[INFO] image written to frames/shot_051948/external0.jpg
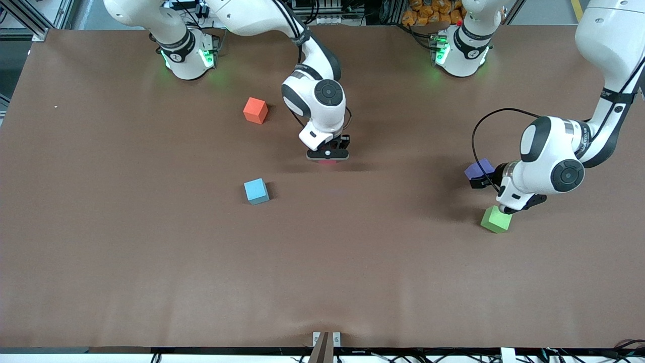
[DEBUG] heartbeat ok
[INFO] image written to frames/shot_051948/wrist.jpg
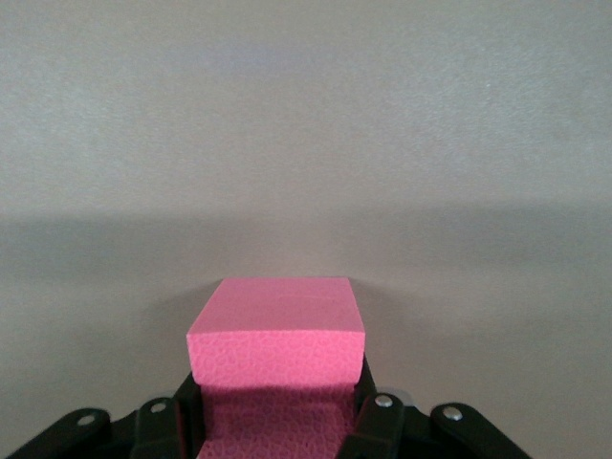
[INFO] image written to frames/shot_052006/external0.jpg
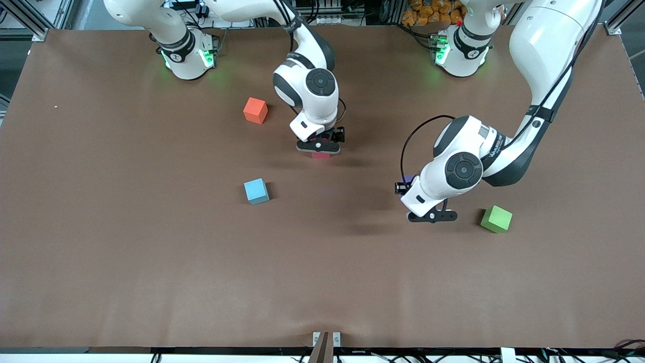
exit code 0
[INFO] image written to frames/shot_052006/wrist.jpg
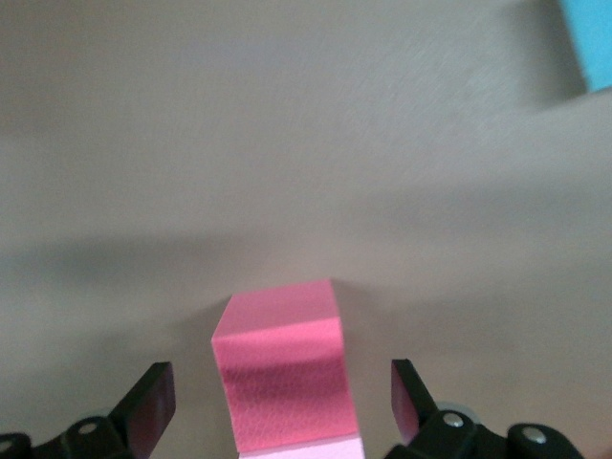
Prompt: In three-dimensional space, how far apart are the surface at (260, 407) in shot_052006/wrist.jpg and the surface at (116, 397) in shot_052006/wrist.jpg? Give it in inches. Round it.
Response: 5

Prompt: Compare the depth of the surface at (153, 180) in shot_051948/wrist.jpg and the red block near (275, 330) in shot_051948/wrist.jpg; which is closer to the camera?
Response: red block near (275, 330) in shot_051948/wrist.jpg

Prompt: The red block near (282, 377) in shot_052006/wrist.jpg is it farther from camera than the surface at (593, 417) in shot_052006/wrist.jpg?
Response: no

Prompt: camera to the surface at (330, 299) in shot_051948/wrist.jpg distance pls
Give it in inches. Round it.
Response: 6

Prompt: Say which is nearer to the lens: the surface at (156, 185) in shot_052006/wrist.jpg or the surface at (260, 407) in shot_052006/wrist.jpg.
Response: surface at (260, 407) in shot_052006/wrist.jpg

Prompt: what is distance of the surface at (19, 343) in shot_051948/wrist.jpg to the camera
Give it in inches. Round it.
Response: 7

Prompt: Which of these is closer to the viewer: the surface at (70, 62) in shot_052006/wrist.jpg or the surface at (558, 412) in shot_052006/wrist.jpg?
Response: surface at (70, 62) in shot_052006/wrist.jpg

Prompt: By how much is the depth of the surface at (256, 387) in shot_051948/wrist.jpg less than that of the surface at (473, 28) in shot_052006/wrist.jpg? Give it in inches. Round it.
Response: 3

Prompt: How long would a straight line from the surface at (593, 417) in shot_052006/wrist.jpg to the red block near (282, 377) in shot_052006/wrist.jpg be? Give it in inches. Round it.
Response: 9

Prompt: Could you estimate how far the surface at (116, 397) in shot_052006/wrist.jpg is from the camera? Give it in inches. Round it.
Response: 9

